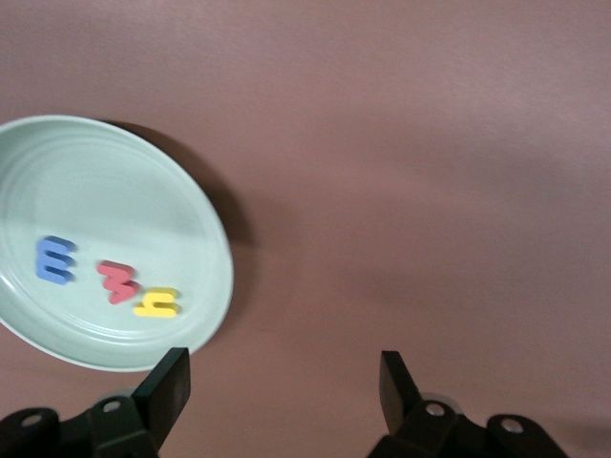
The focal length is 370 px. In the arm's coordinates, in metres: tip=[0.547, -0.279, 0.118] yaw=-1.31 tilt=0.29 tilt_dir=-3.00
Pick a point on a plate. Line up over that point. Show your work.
Plate: at (94, 197)
Spot straight below the gripper: (300, 254)
Offset right in the picture ≈ -0.149 m
Offset up in the picture ≈ 0.047 m
Picture right, in the arm's axes = (cos(yaw), sin(yaw)) = (cos(-1.31), sin(-1.31)) = (0.258, -0.966)
Picture up, in the arm's axes = (-sin(yaw), cos(yaw)) = (0.966, 0.258)
Move = offset right · picture right + offset up · picture up = -0.149 · (0.258, -0.966) + 0.047 · (0.966, 0.258) = (0.007, 0.156) m
New position = tip + move = (0.547, -0.279) + (0.007, 0.156) = (0.554, -0.123) m
Distance to move = √(0.007² + 0.156²) = 0.156 m
Lined up already (within 0.02 m)? 0.156 ≥ 0.02, so no
